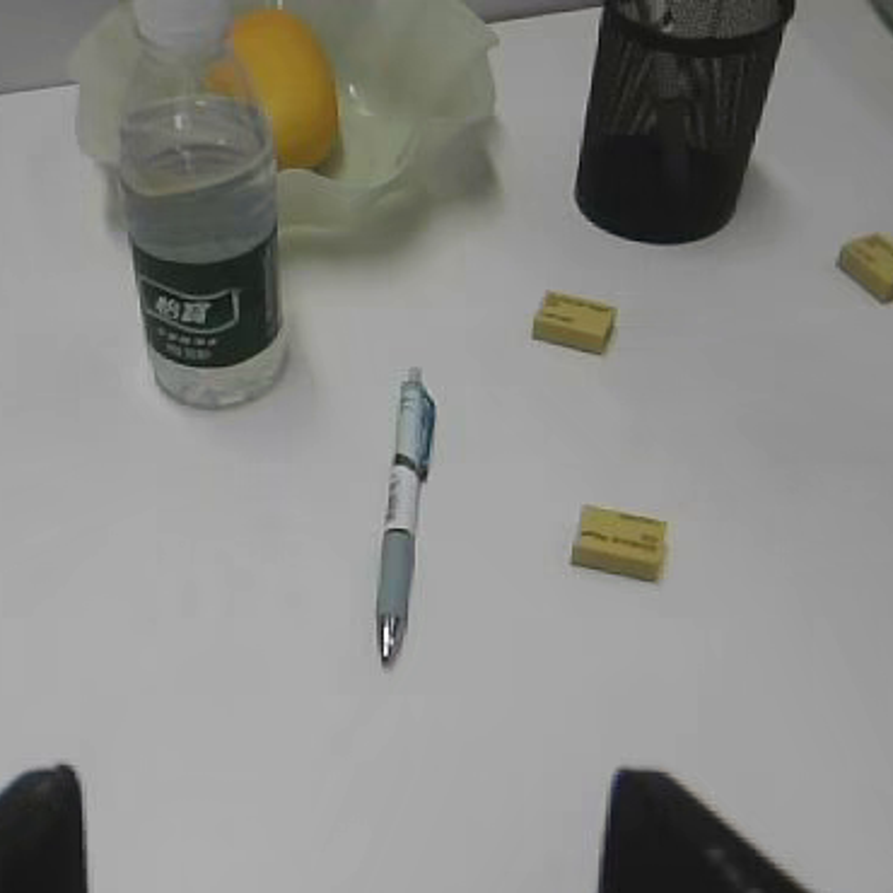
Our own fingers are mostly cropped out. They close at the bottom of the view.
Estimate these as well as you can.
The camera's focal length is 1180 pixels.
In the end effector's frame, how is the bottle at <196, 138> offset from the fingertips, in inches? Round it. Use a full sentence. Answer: The fingertips will meet the bottle at <196, 138> after a gripper-frame move of 2 in to the left, 2 in up and 13 in forward.
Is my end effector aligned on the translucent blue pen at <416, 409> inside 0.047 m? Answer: No.
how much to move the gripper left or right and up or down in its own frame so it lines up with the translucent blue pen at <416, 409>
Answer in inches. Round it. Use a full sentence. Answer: The sideways and vertical offset from the gripper's axis to the translucent blue pen at <416, 409> is 1 in to the right and 2 in down.
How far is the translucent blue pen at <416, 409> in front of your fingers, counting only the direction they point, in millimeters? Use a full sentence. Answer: Projected onto the approach axis, the distance from the fingertips to the translucent blue pen at <416, 409> comes to 376 mm.
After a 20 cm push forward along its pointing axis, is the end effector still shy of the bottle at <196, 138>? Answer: Yes.
